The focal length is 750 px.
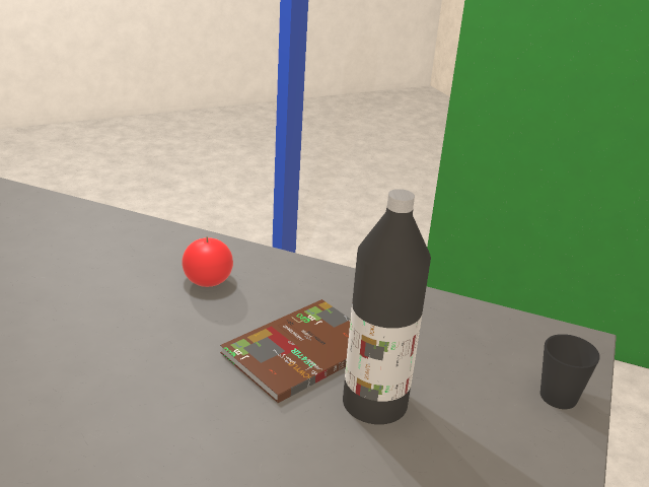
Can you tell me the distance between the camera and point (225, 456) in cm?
90.9

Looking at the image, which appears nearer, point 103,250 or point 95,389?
point 95,389

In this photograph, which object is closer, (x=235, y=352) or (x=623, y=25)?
(x=235, y=352)

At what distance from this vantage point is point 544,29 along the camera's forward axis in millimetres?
2015

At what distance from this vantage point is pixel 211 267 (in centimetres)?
117.9

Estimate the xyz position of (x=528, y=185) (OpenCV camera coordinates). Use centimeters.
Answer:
(60.8, -17.3, 222.7)

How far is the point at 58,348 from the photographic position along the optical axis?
3.492 feet

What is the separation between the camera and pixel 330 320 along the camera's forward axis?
3.744ft

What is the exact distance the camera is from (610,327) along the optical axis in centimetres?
233.8

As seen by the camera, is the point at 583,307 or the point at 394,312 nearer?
the point at 394,312

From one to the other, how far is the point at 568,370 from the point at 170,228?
75.0cm

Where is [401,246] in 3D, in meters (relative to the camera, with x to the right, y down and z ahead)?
(0.087, 0.003, 0.855)

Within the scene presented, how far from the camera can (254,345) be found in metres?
1.076

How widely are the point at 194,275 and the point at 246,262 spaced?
0.437 ft

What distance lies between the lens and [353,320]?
92.6 cm

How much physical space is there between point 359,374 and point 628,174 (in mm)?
1461

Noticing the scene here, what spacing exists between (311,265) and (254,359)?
0.293 m
